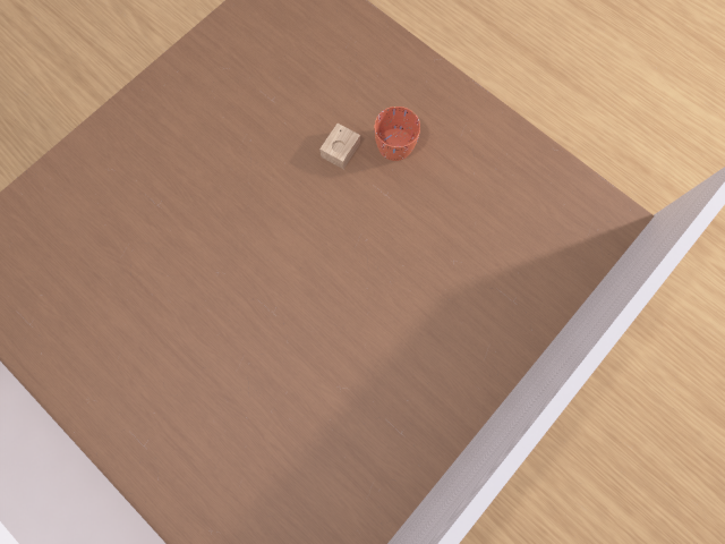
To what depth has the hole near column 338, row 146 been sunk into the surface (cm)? 0.9
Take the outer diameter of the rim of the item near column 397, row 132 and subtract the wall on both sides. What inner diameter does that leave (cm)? 9.0
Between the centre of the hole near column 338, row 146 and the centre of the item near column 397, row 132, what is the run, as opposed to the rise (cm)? 12.2
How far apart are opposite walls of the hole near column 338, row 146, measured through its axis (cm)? 2.8
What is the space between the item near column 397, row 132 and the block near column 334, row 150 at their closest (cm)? 3.1
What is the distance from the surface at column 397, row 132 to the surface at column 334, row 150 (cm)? 14.5
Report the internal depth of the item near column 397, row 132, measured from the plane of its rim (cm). 7.1
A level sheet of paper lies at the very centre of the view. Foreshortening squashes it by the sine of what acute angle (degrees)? 75
